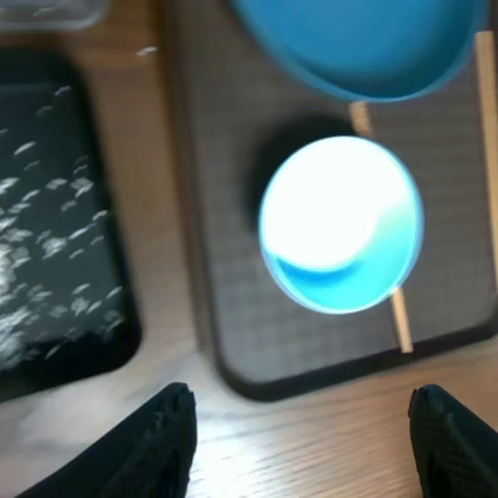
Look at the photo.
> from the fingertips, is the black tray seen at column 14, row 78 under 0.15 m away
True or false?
False.
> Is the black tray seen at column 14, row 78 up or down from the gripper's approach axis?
Up.
